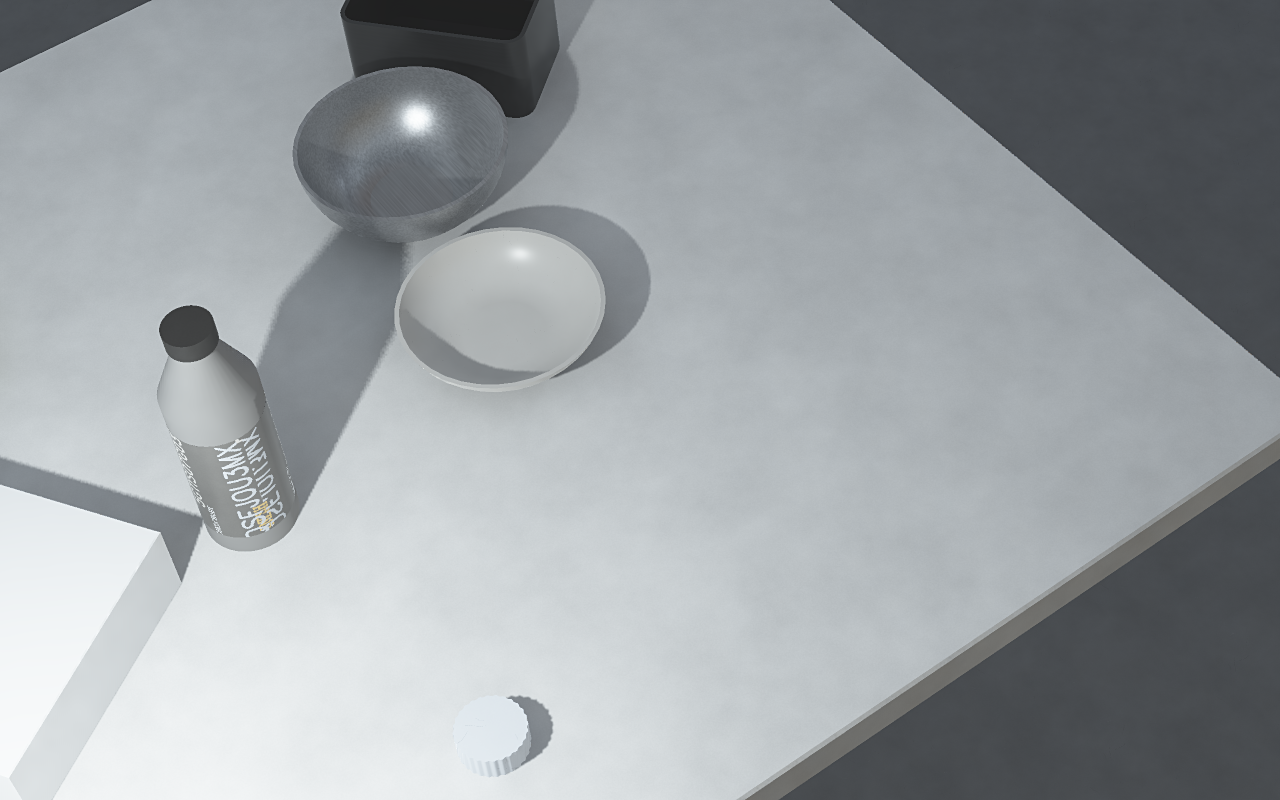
Q: What depth would a depth sensor at the camera report for the bottle at (224, 434)? Round it.
A: I'd estimate 4 ft.
Q: what is distance of the bin at (468, 57) to the camera
Round it.
A: Depth: 5 ft.
Q: What's the camera's distance to the cap at (492, 736)? Round it.
A: Estimated at 4 ft.
